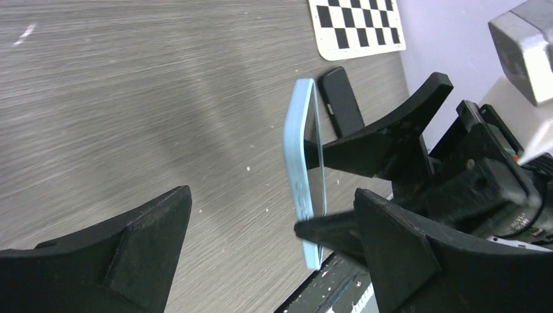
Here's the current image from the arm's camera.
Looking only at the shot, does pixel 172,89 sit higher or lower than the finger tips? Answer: In the shot, pixel 172,89 appears higher than the finger tips.
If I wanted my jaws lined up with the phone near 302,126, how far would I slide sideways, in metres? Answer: For the phone near 302,126: 0.017m to the right.
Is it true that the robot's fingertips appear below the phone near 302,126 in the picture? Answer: Yes.
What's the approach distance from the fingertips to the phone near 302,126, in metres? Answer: 0.029m or so.
